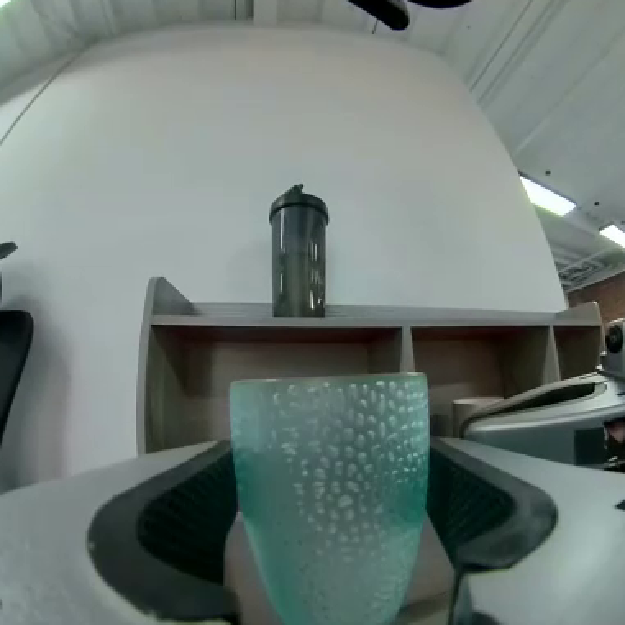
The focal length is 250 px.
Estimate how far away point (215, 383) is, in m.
0.359
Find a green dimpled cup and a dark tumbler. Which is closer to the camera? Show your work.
Green dimpled cup: at (330, 455), depth ≈ 7.9 cm
Dark tumbler: at (297, 214), depth ≈ 32.0 cm
Comparison: 7.9 < 32.0
Closer to the camera: green dimpled cup
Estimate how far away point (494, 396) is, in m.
0.444
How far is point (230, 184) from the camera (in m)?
0.449
